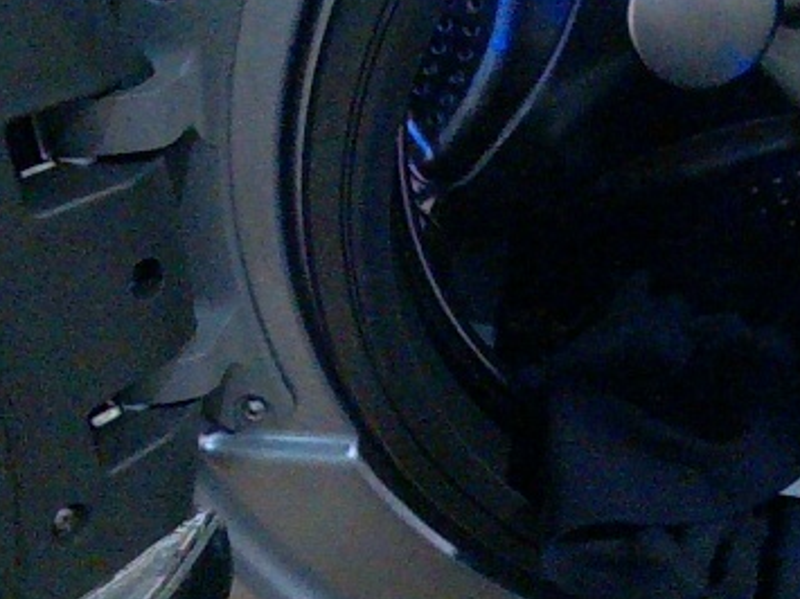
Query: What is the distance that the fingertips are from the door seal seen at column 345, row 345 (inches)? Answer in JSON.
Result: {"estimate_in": 9.1}
